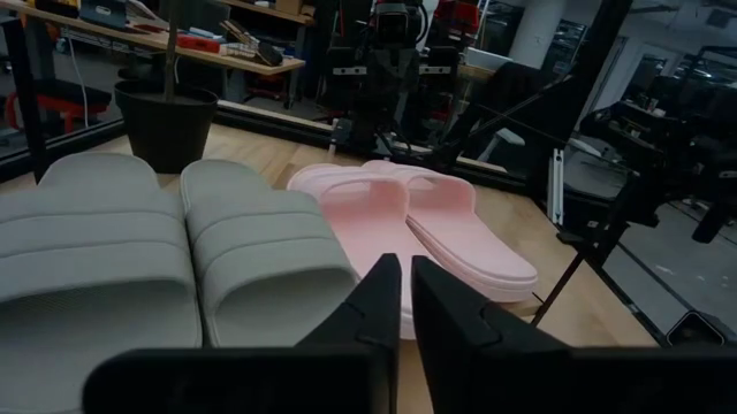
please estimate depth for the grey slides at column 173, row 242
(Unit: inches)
Around 7.8in.
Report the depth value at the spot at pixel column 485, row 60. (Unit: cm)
280.3cm or so.
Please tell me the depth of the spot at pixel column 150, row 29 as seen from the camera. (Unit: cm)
243.2cm, roughly.
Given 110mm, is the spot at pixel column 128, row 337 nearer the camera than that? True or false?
false
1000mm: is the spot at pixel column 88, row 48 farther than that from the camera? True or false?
true
